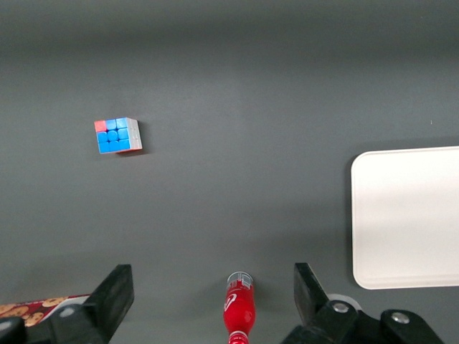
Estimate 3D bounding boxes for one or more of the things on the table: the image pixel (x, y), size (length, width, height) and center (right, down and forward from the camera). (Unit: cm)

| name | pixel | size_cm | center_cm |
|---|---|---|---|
| rubik's cube | [120, 135] | [6.5, 5.6, 5.1] | [-19.4, -6.4, 50.0] |

